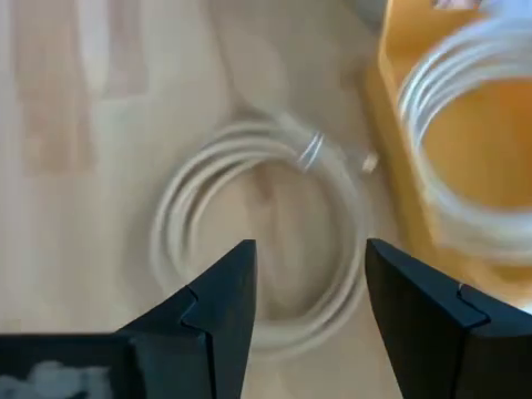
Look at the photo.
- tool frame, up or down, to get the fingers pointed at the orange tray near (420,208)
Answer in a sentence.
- You'd move down.
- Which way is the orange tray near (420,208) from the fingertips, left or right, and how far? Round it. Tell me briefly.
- From here, 8 cm right.
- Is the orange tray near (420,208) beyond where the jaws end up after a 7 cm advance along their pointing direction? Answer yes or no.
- Yes.
